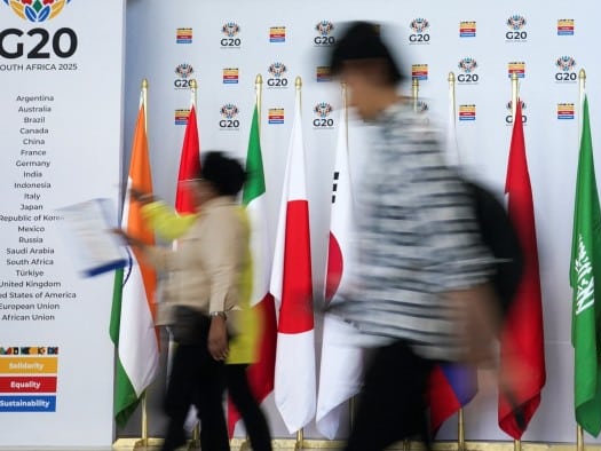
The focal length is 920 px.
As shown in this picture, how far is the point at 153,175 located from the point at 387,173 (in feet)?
13.3

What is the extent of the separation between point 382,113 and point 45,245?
3949 millimetres

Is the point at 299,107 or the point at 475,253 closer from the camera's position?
the point at 475,253

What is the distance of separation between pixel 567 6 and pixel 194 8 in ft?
7.89

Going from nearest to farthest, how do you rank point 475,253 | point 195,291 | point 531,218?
point 475,253 → point 195,291 → point 531,218

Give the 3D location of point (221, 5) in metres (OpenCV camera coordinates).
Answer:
(-0.52, -1.45, 6.06)

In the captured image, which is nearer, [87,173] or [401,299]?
[401,299]

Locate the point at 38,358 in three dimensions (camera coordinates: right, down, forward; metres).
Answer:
(-1.58, 0.81, 5.59)

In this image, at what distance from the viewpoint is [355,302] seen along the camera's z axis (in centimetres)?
213

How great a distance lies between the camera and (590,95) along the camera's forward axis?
5.78m

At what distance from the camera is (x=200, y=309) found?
3513mm

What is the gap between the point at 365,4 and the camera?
598cm

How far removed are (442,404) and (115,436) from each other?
1.97 meters

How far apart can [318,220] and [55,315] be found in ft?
5.64

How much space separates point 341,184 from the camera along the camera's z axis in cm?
546

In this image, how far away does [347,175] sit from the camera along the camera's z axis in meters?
5.47

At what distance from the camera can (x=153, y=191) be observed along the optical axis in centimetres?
592

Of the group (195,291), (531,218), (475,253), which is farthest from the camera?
(531,218)

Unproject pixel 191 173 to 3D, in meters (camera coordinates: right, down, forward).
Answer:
(-0.65, -0.31, 5.54)

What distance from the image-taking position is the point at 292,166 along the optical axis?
554 centimetres

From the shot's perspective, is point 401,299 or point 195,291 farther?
point 195,291

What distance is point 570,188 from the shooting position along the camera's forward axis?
18.8ft

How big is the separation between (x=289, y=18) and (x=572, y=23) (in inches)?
71.2
